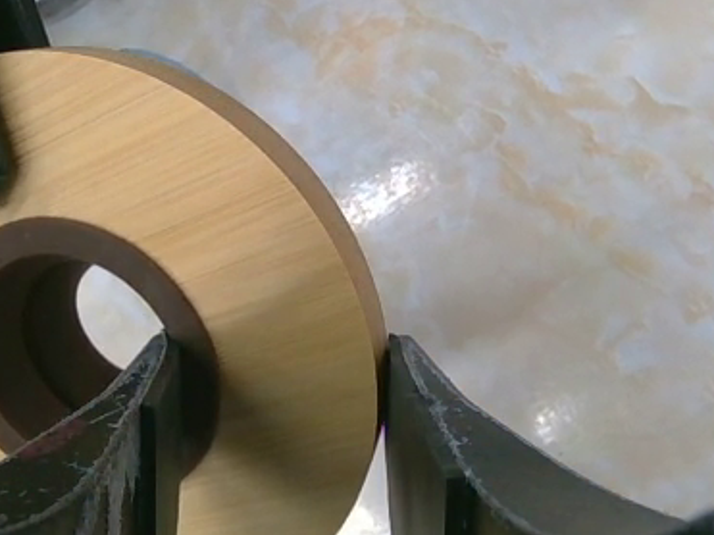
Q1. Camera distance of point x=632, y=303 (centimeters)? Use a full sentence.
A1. Point x=632, y=303 sits 29.1 cm from the camera.

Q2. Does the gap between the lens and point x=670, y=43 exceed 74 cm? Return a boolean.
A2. false

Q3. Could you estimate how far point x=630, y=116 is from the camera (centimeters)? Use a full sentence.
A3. The estimated depth of point x=630, y=116 from the camera is 31.0 cm.

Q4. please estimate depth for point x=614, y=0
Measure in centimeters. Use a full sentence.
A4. Measured from the camera, point x=614, y=0 is 32.5 cm away.

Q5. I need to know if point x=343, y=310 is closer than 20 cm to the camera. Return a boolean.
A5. true

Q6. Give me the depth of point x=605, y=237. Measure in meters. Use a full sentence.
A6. Measured from the camera, point x=605, y=237 is 0.300 m away.

